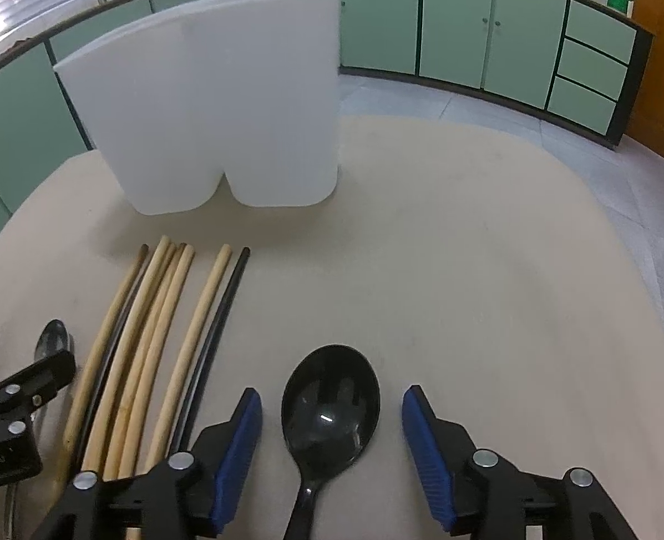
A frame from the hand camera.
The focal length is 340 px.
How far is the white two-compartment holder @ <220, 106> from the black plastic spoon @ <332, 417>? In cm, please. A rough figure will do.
About 14 centimetres.
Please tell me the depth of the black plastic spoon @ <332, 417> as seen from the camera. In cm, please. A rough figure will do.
About 11 centimetres.
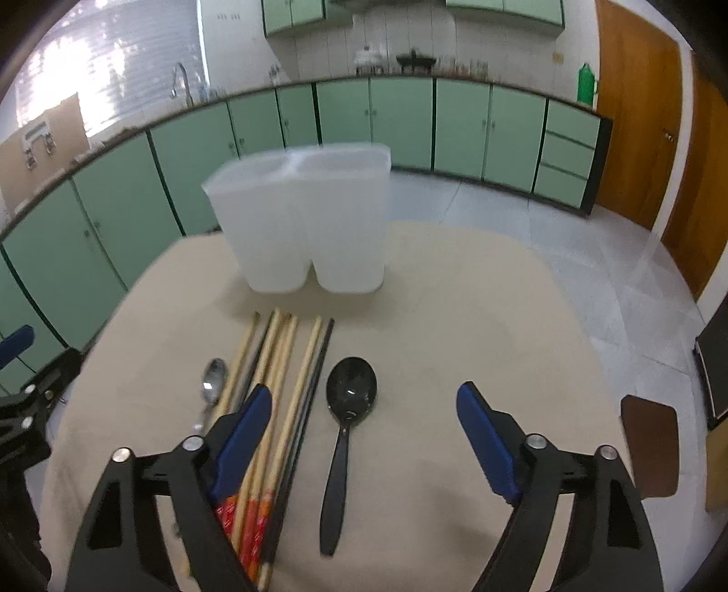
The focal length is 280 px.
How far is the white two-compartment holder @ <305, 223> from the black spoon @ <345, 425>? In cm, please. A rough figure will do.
About 17 centimetres.
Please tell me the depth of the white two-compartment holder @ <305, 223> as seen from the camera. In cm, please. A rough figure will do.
About 23 centimetres.
